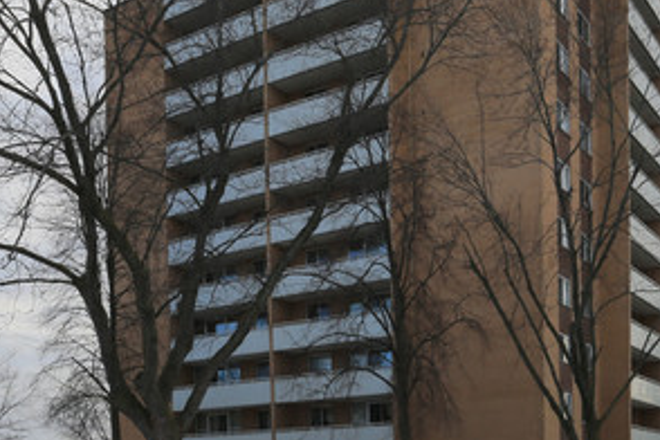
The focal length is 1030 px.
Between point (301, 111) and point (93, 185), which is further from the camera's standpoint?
point (301, 111)

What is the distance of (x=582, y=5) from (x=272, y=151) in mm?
16537

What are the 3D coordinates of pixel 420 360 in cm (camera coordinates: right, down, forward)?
(324, 494, 3662)

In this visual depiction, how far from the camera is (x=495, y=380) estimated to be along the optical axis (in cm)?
4120

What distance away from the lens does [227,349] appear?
870 inches

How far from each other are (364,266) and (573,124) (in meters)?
11.0

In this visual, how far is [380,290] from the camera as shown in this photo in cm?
3774

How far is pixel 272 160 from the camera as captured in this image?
1950 inches

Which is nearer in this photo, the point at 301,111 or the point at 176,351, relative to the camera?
the point at 176,351

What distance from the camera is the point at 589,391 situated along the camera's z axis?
26.6 metres

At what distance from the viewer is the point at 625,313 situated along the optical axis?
4896 cm

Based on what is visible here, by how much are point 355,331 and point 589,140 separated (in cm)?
1579

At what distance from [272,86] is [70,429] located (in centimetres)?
3790

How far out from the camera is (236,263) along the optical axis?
52540mm

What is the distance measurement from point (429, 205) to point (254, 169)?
36.5 feet

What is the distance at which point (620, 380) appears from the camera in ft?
161

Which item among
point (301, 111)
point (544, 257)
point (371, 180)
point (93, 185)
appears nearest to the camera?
point (93, 185)

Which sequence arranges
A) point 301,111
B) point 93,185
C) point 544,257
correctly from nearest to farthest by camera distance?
point 93,185
point 544,257
point 301,111

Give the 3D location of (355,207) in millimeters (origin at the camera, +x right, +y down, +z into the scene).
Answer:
(1112, -536, 43449)

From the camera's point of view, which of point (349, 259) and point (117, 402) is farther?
point (349, 259)

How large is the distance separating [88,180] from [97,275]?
281 centimetres

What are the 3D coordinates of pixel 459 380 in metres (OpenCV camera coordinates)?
(5.27, 6.50, 41.98)

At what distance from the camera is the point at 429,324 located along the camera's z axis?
38571 mm
